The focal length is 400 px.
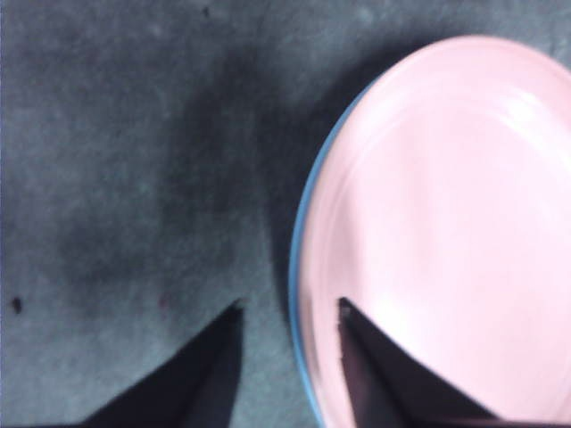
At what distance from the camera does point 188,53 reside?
0.152 m

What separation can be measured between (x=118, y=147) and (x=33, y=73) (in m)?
0.034

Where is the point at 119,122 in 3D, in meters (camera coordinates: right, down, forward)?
(-0.060, -0.032, 0.141)

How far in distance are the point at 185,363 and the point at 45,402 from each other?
74 mm

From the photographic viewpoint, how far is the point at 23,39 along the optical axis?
0.132 m

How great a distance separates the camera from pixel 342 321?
4.36 inches

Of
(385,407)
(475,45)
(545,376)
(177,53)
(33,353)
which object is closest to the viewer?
(385,407)

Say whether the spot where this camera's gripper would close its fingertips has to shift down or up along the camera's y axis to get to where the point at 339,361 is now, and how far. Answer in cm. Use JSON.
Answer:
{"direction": "down", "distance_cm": 2.5}

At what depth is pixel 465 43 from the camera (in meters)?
0.172

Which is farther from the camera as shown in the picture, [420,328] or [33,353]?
[420,328]

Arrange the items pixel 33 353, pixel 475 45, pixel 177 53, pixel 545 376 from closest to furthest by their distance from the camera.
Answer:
pixel 33 353
pixel 177 53
pixel 475 45
pixel 545 376

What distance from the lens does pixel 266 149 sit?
0.526ft

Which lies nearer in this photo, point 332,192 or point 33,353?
point 33,353

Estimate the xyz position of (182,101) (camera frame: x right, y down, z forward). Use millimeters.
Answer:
(-40, -42, 149)

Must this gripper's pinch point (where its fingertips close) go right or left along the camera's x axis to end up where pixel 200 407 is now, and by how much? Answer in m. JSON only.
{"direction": "left", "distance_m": 0.019}

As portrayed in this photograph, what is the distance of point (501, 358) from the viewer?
192 millimetres

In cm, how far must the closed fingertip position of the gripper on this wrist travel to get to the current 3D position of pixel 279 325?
3.7

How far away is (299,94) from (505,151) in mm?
109

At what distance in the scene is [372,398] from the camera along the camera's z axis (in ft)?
0.284

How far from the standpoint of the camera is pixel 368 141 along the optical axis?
169 mm

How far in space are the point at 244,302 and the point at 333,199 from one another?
5.2 cm

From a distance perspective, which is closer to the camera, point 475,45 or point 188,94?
point 188,94

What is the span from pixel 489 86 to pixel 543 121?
3.9 centimetres

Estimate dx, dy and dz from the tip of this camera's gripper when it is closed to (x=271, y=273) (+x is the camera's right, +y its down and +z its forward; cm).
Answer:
(-0.9, -0.7, 3.4)

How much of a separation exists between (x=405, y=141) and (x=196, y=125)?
0.090m

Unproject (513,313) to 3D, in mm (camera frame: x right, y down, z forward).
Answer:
(107, 48, 197)

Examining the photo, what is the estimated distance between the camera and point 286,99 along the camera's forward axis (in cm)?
16.5
